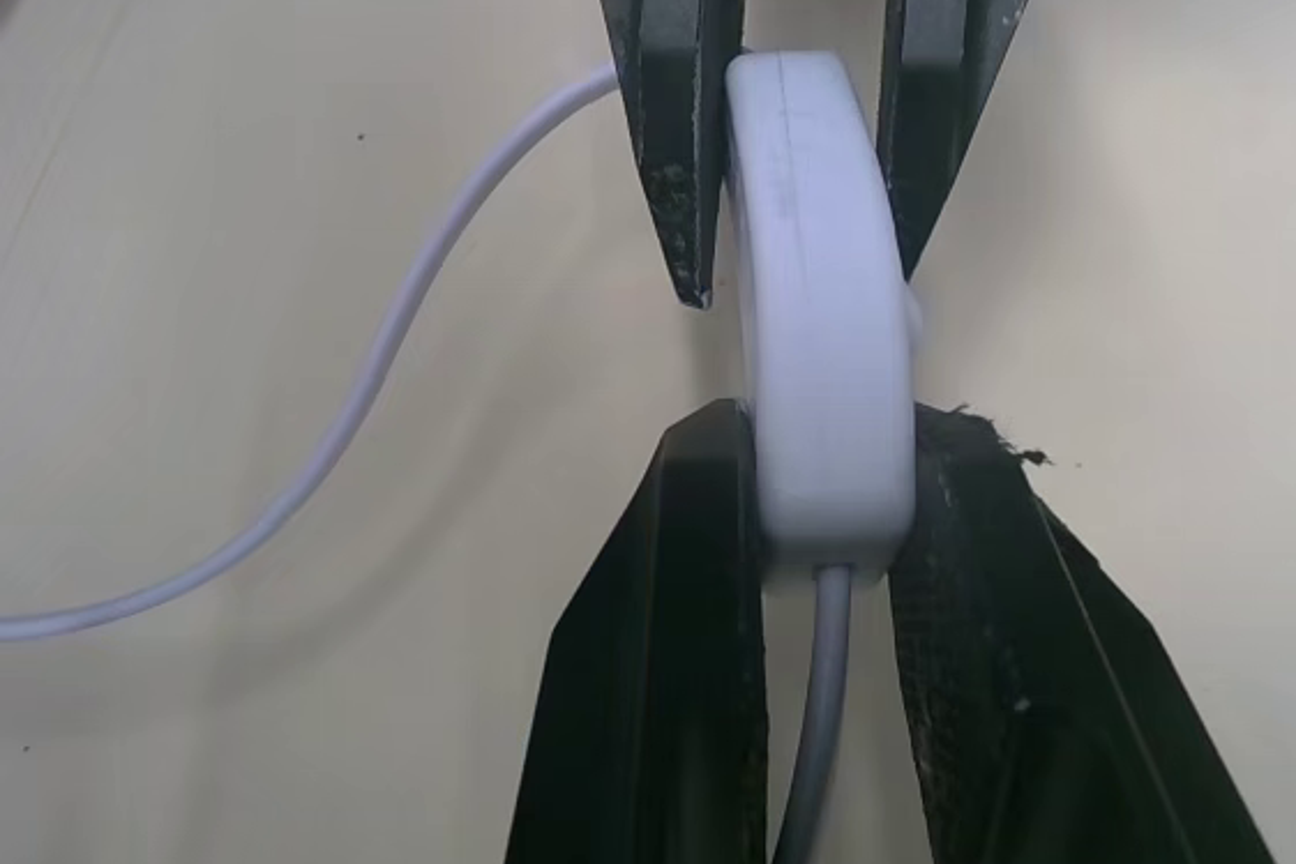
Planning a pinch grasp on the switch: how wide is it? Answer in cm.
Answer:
Around 1.4 centimetres across.
